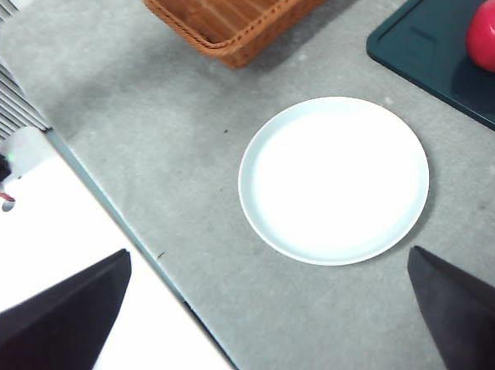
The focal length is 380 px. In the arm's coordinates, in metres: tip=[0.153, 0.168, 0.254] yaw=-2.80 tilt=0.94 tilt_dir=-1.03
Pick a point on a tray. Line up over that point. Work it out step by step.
Tray: pixel (430, 45)
Going straight down, the gripper lands at: (339, 345)
Offset right in the picture ≈ 0.132 m
Offset up in the picture ≈ 0.312 m
Picture right, in the arm's axes = (cos(yaw), sin(yaw)) = (cos(-2.80), sin(-2.80)) = (-0.942, -0.335)
Picture up, in the arm's axes = (-sin(yaw), cos(yaw)) = (0.335, -0.942)
Move = offset right * picture right + offset up * picture up = 0.132 * (-0.942, -0.335) + 0.312 * (0.335, -0.942) = (-0.020, -0.338) m
Target = tip + move = (0.153, 0.168) + (-0.020, -0.338) = (0.133, -0.170) m
Distance to move = sqrt((-0.020)^2 + (-0.338)^2) = 0.339 m
Lined up to begin with (within 0.02 m)? 0.339 >= 0.02, so no
